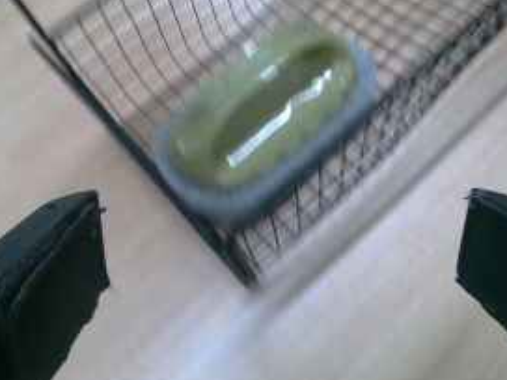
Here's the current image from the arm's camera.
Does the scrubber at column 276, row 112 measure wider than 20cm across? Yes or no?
No
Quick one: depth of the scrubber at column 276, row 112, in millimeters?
207mm, roughly.
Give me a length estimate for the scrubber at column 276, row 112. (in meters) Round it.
My estimate is 0.13m.
